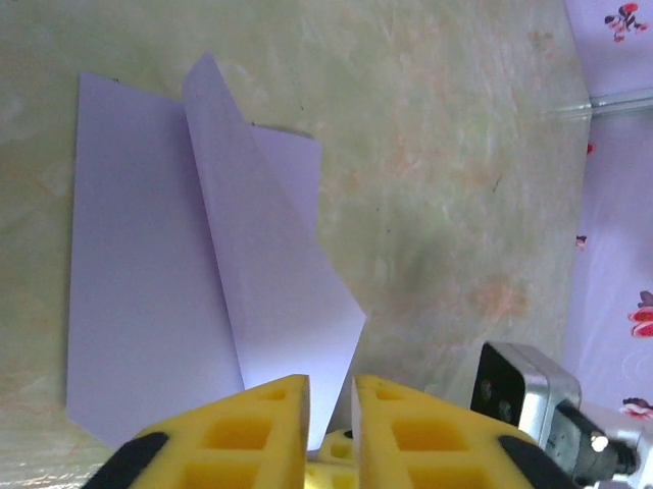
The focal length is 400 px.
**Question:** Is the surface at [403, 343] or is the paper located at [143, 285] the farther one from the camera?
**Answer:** surface at [403, 343]

